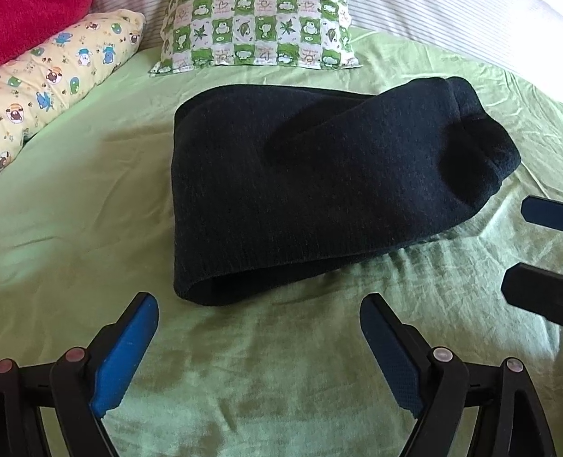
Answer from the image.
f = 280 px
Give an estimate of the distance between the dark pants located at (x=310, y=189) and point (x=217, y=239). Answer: ~5.5 centimetres
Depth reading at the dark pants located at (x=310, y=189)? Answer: ~14.6 centimetres
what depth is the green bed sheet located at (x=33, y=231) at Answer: ~16.9 centimetres
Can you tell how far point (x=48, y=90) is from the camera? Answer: ~28.1 centimetres
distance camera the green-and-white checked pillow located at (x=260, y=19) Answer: ~36.7 centimetres
